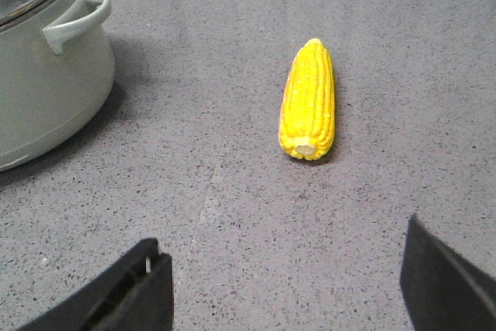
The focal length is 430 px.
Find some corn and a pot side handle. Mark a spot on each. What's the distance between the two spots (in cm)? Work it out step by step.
Corn: at (306, 132), depth: about 37.4 cm
Pot side handle: at (64, 28), depth: about 35.3 cm
Offset in the image plane: about 21.6 cm
Depth offset = 37.4 - 35.3 = 2.1 cm
Straight-line distance = sqrt(offset in the image plane^2 + depth offset^2) = sqrt(21.6^2 + 2.1^2) = 21.7 cm
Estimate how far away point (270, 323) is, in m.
0.293
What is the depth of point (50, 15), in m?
0.358
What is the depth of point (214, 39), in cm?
57.0
